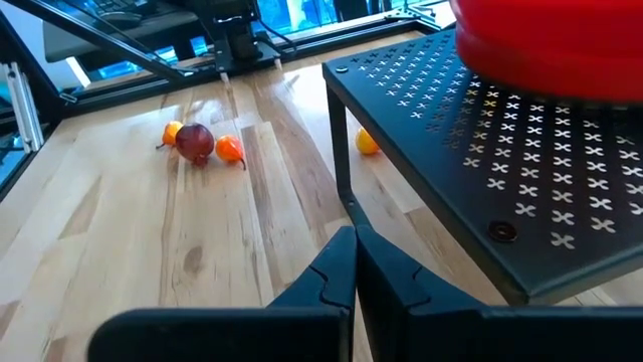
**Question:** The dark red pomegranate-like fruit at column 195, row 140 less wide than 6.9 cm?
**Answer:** yes

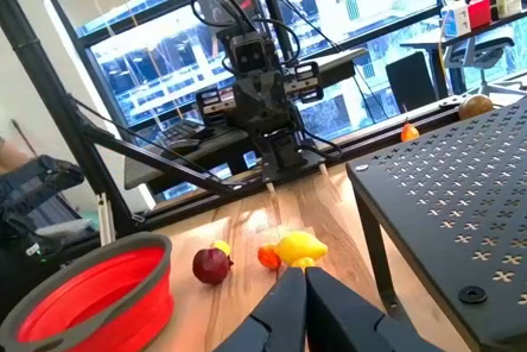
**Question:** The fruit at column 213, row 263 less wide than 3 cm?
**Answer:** no

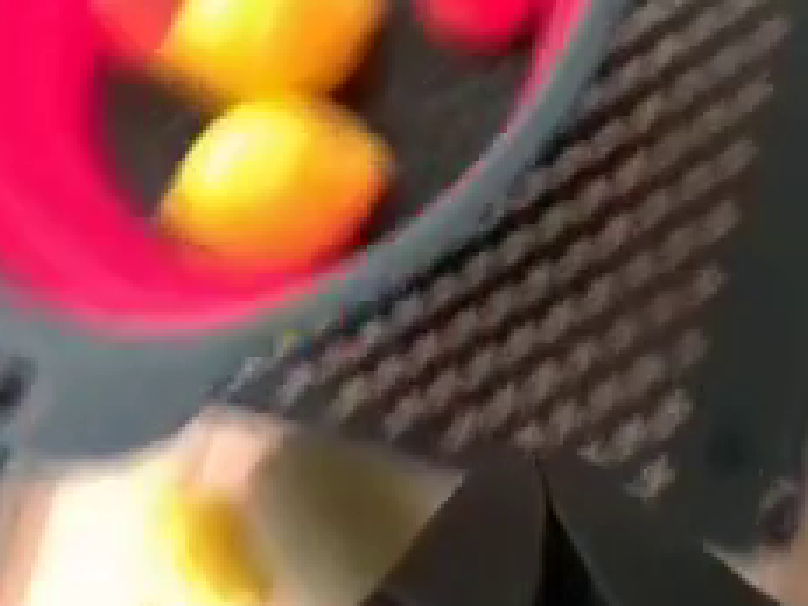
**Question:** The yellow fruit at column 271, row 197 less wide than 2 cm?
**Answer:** no

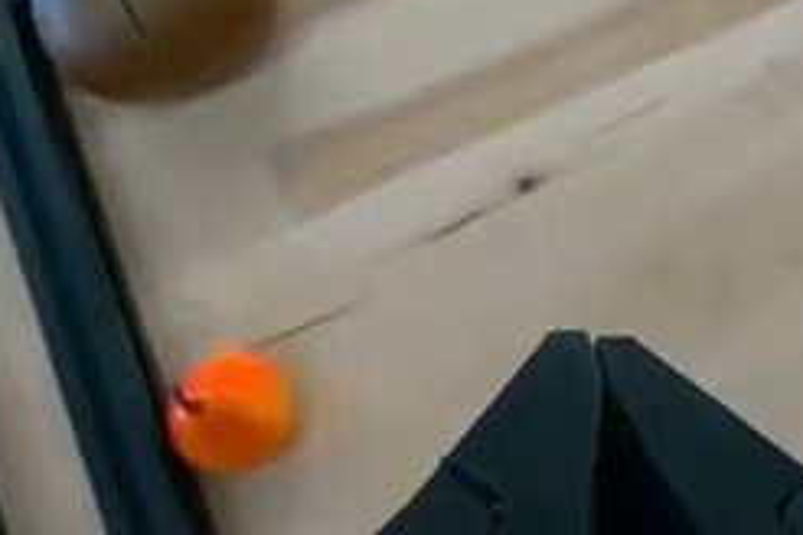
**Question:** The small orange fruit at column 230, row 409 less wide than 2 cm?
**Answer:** no

